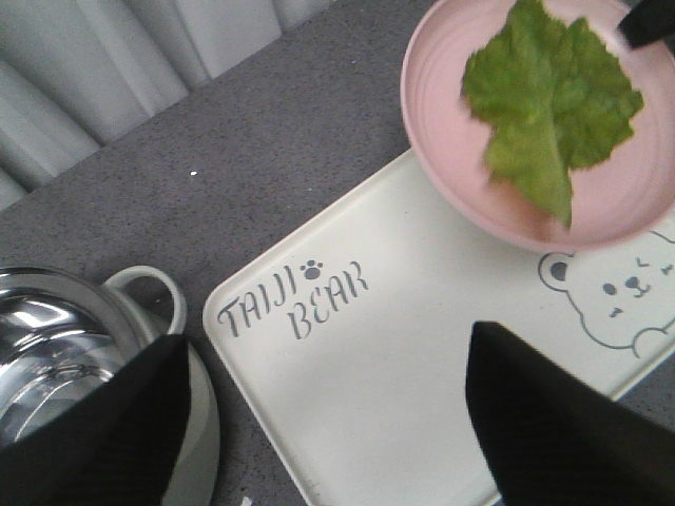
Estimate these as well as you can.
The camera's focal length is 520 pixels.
Operator: lateral delta fingertips to the cream-white rectangular tray
Robot: My estimate is 0.7 inches to the right.
Operator: Is the separation between the pink plate and the tool tip below 8 inches?
Robot: No.
Operator: How far to go forward till I'm level with the cream-white rectangular tray?
Robot: That'd be 11.1 inches.
